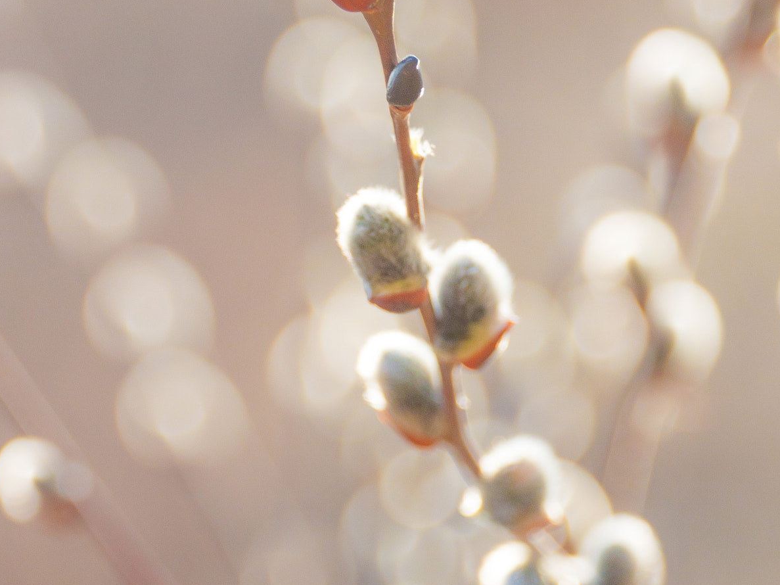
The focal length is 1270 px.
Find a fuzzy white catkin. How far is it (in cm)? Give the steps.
Location: (384, 246)
Edges: (361, 190), (409, 307)
Span in the image = sqrt((409 - 361)**2 + (307 - 190)**2) = 126 px
Real span ~ 1.4 cm
Distance = focal length * real span / span in the image = 1270 * 1.4 / 126 = 14.1 cm
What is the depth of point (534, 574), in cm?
17.3
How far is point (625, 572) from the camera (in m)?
0.173
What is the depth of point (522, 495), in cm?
15.7
